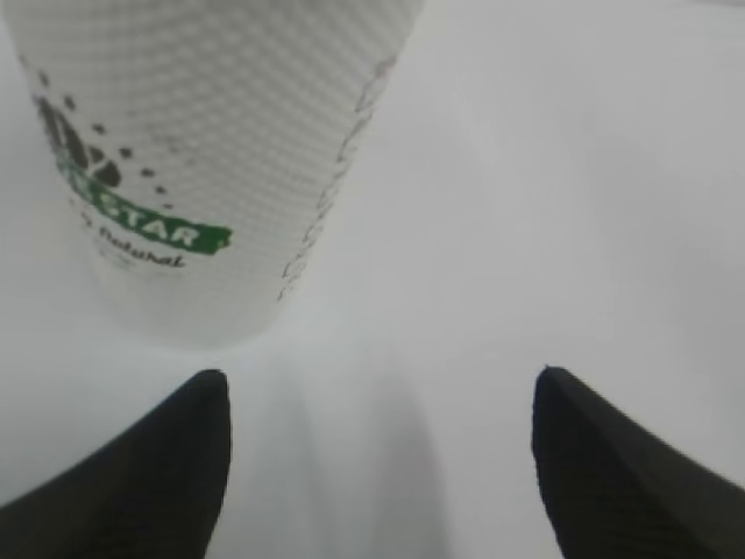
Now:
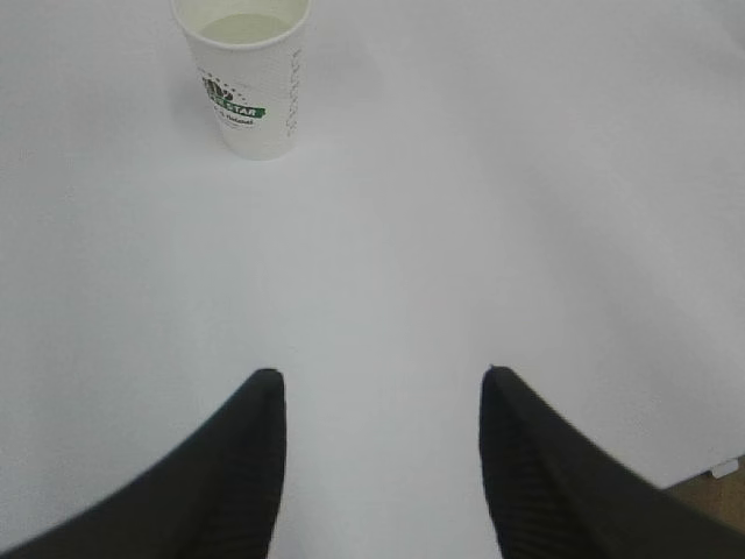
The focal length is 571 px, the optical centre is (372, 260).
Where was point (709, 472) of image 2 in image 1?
out of view
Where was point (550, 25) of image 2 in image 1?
out of view
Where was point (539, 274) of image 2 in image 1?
out of view
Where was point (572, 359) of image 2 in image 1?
out of view
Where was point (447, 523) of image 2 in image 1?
out of view
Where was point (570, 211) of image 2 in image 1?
out of view
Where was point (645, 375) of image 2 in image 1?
out of view
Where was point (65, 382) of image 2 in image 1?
out of view
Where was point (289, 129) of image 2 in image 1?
[281, 288]
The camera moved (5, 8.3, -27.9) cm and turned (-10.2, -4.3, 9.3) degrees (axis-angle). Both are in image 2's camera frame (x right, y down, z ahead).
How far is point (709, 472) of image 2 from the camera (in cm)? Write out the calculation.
Match in image 1: out of view, so can't triangulate
Estimated depth ≈ 34.7 cm
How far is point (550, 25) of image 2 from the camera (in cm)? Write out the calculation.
Match in image 1: out of view, so can't triangulate
Estimated depth ≈ 56.6 cm
